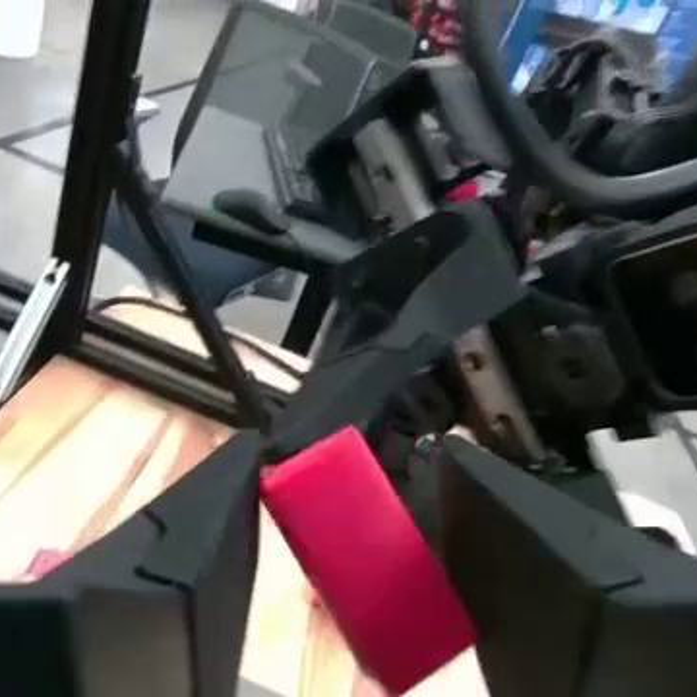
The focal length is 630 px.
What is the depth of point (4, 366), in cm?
59.1
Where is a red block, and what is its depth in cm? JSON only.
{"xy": [363, 554], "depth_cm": 8.8}
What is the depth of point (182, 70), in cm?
416.6
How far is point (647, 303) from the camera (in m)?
0.165
